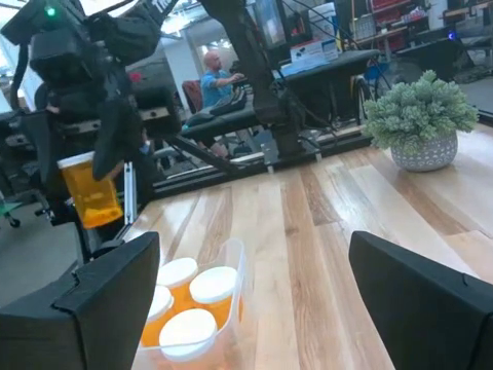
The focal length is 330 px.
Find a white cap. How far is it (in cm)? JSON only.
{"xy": [189, 329], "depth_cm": 25.8}
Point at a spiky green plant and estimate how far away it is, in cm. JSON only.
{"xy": [424, 109], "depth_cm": 45.2}
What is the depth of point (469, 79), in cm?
387.0
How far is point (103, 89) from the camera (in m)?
0.329
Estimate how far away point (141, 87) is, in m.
0.320
